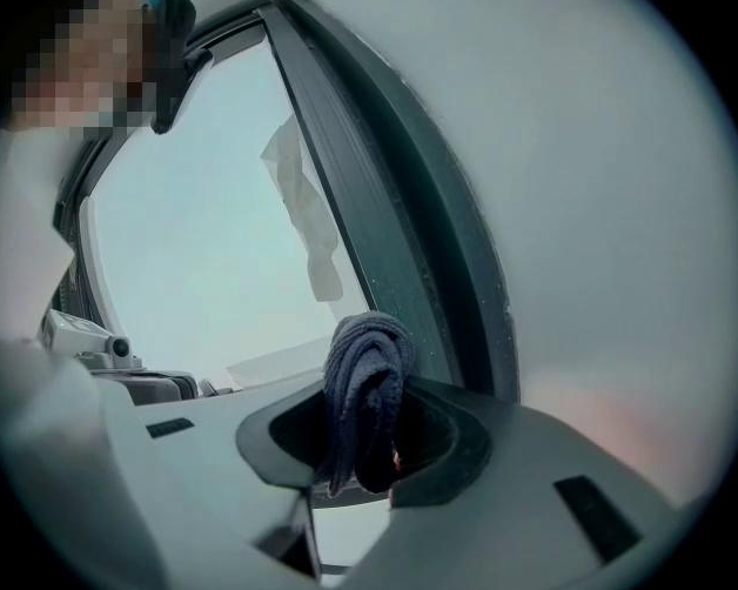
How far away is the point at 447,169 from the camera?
7.0 centimetres

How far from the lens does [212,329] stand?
28.3 centimetres

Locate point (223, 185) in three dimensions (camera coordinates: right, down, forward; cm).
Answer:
(-25.8, -19.3, 23.2)

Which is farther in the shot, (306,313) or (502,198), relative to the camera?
(306,313)

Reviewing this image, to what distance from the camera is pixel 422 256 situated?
0.331ft

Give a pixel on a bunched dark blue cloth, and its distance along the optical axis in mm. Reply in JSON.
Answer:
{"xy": [367, 383], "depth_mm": 77}

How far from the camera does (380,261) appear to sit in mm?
97

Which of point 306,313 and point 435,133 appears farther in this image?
point 306,313

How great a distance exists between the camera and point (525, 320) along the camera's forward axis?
0.231 feet

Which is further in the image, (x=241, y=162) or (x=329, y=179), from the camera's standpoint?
(x=241, y=162)

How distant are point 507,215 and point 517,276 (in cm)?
2.9

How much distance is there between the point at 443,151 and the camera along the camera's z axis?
0.228 ft

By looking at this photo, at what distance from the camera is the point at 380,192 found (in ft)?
0.31

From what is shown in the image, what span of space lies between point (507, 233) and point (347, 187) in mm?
88

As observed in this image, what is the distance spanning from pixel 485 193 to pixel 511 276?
4.2 cm

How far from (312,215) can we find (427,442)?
0.784 ft

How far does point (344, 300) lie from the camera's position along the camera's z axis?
289mm

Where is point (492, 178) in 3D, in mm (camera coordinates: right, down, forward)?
(55, -52, 61)
